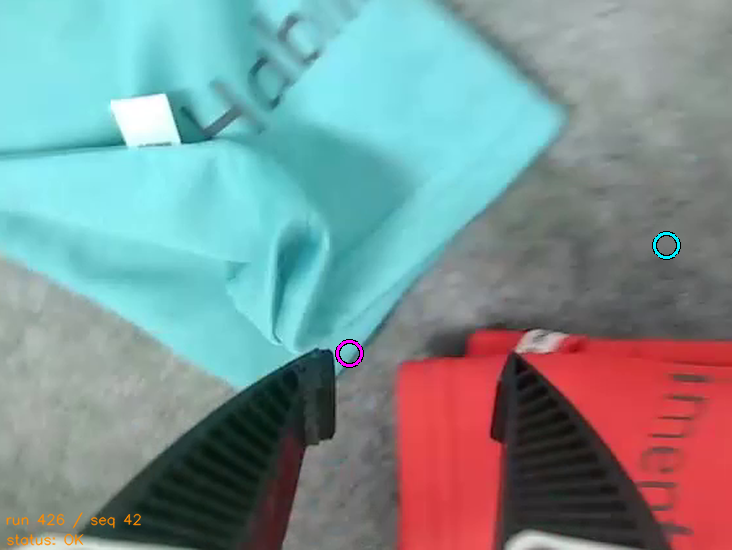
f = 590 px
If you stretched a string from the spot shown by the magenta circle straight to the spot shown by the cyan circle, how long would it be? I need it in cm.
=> 11.2
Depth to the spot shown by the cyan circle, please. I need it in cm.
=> 19.5
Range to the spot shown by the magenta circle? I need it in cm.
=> 20.2
